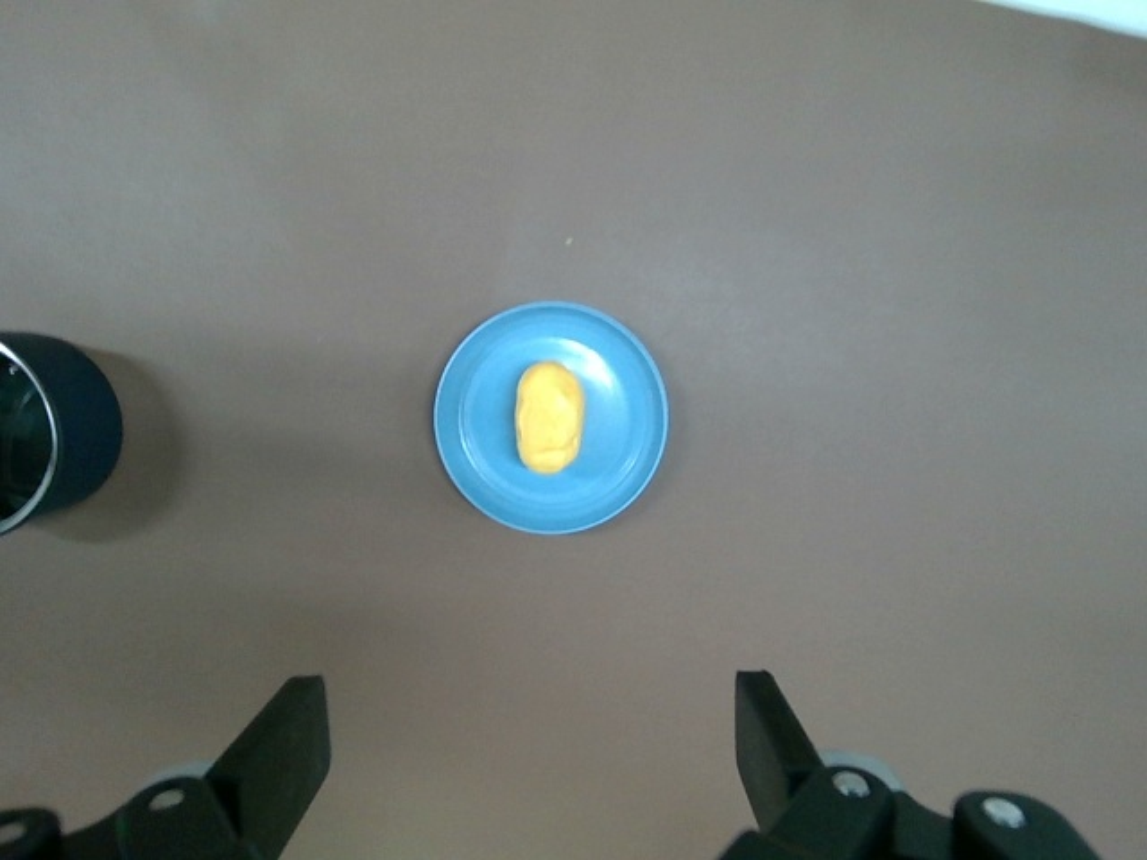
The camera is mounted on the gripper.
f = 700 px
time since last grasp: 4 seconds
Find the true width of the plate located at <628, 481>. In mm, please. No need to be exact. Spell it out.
two hundred millimetres
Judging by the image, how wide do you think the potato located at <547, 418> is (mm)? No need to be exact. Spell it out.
fifty-five millimetres
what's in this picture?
a yellow, potato-like object sits on a round blue plate on a plain surface, with a dark cup-like container at the left and black gripper fingers at the bottom.
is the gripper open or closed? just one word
open
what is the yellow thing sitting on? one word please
plate
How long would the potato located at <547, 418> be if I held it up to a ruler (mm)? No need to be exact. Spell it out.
ninety-two millimetres
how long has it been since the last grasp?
4 seconds
